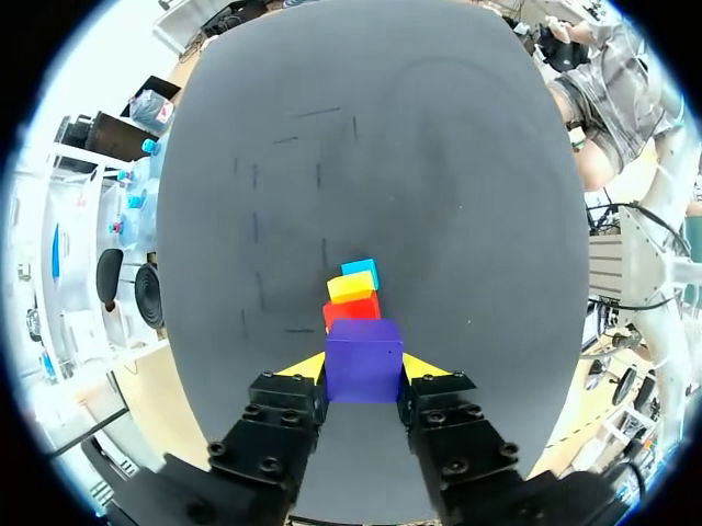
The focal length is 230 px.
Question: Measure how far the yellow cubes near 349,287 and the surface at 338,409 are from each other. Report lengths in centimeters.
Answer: about 19.7 centimetres

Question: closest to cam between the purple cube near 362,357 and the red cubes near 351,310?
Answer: the purple cube

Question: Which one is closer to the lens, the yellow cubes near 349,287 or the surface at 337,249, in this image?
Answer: the yellow cubes near 349,287

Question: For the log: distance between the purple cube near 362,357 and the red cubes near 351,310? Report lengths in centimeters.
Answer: about 4.7 centimetres

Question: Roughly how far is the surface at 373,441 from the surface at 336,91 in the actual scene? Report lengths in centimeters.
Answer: about 47.7 centimetres

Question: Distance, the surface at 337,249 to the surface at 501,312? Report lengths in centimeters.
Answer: about 20.5 centimetres

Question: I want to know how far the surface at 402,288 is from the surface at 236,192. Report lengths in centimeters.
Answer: about 23.7 centimetres

